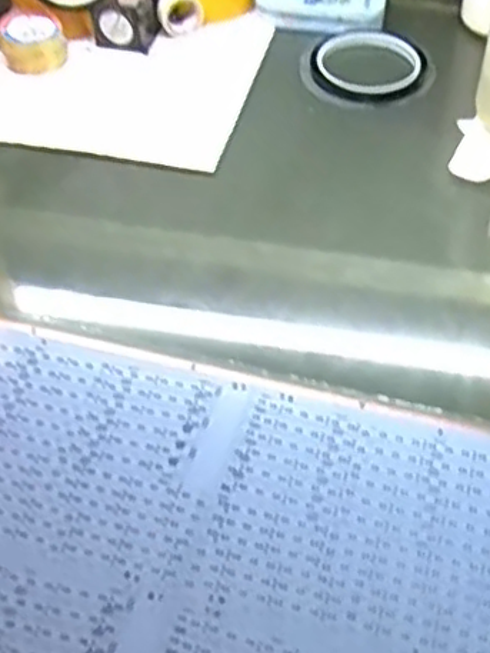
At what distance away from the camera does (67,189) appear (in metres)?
0.601

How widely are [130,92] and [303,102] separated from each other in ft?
0.525

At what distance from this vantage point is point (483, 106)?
1.994 ft

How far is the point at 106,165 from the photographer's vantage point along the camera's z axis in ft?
2.011

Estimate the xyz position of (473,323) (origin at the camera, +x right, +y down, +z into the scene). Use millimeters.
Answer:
(139, -2, 494)

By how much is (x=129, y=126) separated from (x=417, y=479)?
43.1 centimetres

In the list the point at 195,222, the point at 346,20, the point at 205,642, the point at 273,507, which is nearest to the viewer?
the point at 205,642

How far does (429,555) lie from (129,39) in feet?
1.646

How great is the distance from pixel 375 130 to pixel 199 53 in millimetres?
185

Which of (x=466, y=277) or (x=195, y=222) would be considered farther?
(x=195, y=222)

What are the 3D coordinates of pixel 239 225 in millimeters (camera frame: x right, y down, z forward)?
(-4, -73, 597)

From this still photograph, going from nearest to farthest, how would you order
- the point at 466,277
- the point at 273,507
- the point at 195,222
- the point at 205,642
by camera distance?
the point at 205,642
the point at 273,507
the point at 466,277
the point at 195,222

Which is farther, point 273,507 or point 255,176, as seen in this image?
point 255,176

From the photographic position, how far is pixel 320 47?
0.675 metres

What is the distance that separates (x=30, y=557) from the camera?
1.333 ft

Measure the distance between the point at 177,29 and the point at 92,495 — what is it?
0.436 metres

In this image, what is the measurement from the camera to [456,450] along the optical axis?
435 millimetres

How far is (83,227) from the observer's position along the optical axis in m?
0.585

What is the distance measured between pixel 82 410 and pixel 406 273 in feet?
0.722

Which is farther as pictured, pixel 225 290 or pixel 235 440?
pixel 225 290

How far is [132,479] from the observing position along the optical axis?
1.424ft

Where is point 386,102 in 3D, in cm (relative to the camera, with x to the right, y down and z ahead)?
(11.2, -17.6, 65.1)

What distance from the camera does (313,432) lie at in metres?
0.448
